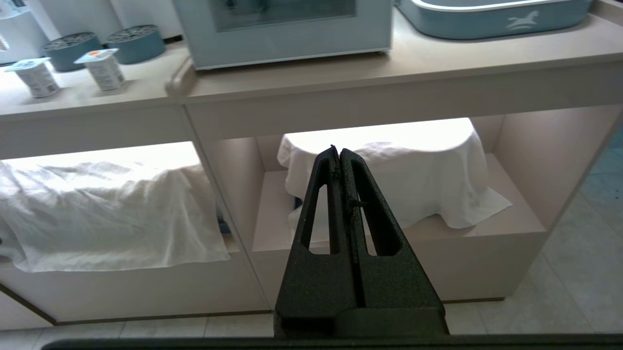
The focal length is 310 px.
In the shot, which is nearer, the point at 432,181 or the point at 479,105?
the point at 479,105

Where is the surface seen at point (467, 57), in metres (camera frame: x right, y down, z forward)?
(0.280, -0.215, 0.570)

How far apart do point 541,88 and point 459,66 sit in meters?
0.165

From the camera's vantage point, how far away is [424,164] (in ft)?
2.673

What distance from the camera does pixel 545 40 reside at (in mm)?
592

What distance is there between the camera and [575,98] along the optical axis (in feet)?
1.929

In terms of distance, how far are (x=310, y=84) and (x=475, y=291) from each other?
3.147 ft

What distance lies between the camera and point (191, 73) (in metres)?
0.609

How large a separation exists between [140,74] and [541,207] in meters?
1.071

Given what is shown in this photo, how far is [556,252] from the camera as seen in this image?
4.106ft

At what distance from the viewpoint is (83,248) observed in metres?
0.963

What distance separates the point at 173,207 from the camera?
0.891 metres

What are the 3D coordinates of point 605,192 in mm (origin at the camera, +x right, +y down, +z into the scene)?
(1323, 74, 1420)

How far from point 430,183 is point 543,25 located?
0.417 metres

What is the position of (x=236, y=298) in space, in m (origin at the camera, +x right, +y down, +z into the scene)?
(-0.266, 0.429, 1.102)

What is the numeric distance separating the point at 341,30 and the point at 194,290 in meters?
0.931

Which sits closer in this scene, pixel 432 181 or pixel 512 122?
pixel 432 181

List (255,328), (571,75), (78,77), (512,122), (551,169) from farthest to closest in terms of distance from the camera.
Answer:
(255,328), (512,122), (551,169), (78,77), (571,75)

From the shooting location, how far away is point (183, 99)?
22.59 inches

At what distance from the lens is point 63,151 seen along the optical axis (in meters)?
0.663

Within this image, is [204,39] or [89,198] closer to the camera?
[204,39]

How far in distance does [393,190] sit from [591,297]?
0.914 meters

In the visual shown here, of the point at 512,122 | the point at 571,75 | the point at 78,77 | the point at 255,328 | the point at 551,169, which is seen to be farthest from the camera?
the point at 255,328
